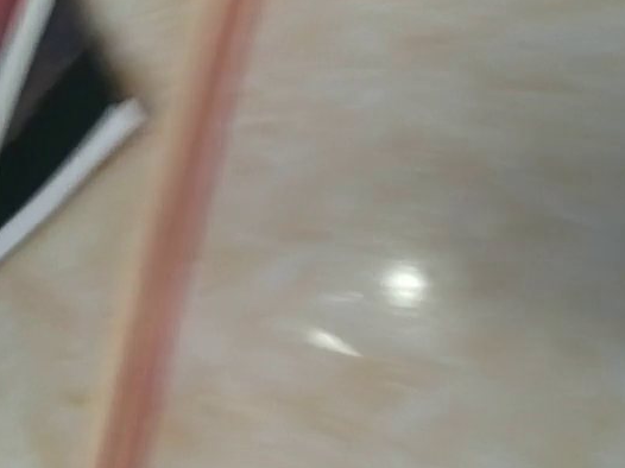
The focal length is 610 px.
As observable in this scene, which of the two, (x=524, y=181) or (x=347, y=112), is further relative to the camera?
(x=347, y=112)

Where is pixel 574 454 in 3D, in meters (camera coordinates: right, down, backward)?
(0.099, 0.083, -0.212)

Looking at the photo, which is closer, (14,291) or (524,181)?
(524,181)

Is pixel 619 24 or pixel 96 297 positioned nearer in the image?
pixel 619 24

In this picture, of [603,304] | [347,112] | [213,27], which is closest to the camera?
[603,304]

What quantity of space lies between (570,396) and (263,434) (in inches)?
4.99

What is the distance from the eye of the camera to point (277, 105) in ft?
0.957

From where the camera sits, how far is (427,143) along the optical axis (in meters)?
0.261

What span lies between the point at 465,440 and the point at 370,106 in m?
0.151

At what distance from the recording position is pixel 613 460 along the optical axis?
0.206m

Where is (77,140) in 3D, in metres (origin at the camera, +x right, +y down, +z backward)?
(-0.128, -0.051, -0.314)

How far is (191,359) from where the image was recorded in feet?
0.894

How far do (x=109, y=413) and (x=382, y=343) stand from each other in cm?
13.8

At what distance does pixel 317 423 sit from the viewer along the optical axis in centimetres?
24.7

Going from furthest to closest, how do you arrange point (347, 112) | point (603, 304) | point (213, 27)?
point (213, 27) > point (347, 112) > point (603, 304)

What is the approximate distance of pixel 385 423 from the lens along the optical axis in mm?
238

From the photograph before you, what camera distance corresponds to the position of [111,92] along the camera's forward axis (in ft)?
1.023

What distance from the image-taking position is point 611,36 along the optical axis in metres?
0.245

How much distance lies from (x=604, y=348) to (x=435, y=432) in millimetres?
73

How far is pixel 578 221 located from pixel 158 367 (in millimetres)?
196

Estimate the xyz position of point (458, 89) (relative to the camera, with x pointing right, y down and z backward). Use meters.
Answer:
(0.065, -0.064, -0.263)

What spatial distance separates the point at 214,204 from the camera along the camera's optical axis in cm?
28.9
